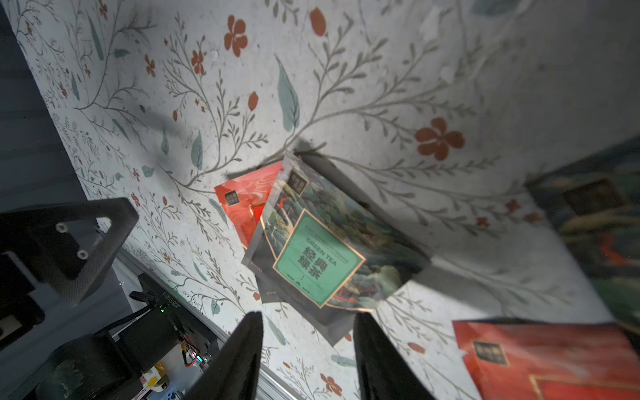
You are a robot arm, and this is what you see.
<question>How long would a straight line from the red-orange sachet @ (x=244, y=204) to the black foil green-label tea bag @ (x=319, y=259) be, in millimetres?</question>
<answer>61 millimetres</answer>
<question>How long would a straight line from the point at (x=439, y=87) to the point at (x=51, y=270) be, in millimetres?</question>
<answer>234 millimetres</answer>
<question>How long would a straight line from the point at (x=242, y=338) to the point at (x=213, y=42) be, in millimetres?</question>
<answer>134 millimetres</answer>
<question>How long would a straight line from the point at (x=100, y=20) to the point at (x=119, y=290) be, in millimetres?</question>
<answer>606 millimetres</answer>
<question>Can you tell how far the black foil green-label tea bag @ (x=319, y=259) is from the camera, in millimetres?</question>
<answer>120 millimetres</answer>
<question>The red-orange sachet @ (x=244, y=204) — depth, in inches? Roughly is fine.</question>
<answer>6 inches</answer>
